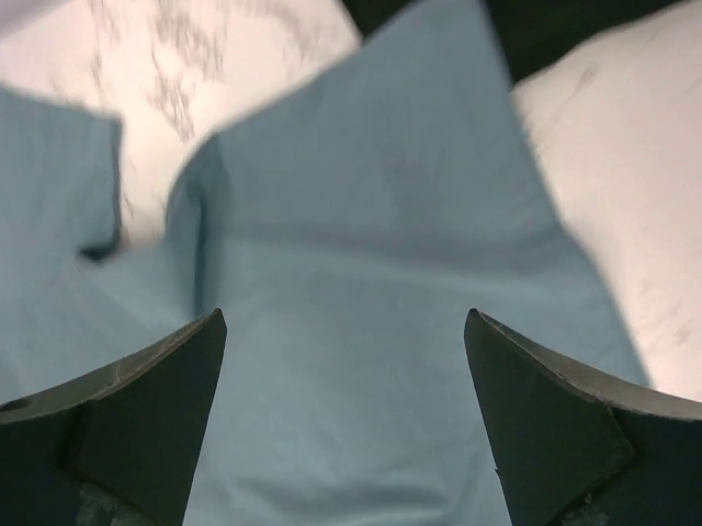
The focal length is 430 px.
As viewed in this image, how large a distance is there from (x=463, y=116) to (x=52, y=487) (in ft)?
0.85

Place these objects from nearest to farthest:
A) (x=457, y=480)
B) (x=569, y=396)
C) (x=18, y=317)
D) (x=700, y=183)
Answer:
(x=569, y=396) → (x=700, y=183) → (x=457, y=480) → (x=18, y=317)

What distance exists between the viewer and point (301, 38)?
0.28 m

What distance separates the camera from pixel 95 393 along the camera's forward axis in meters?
0.08

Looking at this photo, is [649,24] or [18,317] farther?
[18,317]

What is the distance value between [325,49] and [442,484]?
0.969 ft

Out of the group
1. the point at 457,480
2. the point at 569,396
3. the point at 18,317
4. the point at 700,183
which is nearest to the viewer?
the point at 569,396

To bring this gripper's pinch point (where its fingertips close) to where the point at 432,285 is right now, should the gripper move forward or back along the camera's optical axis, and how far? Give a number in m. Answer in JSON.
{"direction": "forward", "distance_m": 0.124}

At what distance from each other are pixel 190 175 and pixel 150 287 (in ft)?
0.29

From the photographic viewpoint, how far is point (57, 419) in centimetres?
6.5

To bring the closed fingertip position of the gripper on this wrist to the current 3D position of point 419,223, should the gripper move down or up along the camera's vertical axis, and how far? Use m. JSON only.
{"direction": "up", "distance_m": 0.047}

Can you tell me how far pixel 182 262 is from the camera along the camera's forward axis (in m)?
0.31

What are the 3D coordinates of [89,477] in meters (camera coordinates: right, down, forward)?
(-0.045, 0.037, 0.073)

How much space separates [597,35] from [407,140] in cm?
12.1

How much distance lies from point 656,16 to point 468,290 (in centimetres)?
18.5

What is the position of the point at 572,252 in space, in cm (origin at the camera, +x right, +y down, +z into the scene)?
(13.3, -0.7, 25.3)

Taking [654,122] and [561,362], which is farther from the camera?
[654,122]

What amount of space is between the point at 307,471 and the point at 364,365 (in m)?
0.09

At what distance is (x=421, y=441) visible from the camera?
0.918ft

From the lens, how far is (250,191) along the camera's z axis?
0.30 meters

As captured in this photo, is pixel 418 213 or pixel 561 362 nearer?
pixel 561 362

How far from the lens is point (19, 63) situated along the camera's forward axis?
1.101 feet

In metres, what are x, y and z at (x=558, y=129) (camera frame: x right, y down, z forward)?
(0.124, -0.079, 0.251)

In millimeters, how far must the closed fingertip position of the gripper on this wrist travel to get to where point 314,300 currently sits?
144

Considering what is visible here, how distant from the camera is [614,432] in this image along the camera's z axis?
67mm

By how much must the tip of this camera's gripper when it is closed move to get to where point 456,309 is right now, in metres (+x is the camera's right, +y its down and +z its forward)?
(0.070, 0.008, 0.121)

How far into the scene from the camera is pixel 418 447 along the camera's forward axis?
11.05 inches
